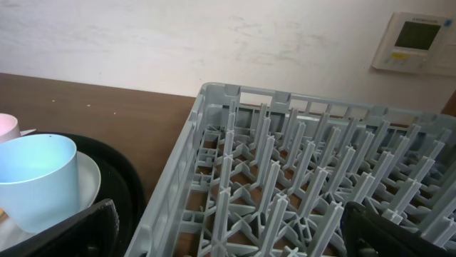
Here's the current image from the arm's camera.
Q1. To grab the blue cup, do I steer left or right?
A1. Left

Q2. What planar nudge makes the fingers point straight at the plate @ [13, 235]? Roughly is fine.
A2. Left by 22 cm; down by 13 cm

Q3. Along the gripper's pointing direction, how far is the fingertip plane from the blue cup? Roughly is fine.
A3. ~14 cm

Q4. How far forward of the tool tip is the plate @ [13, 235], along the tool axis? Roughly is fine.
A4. ~10 cm

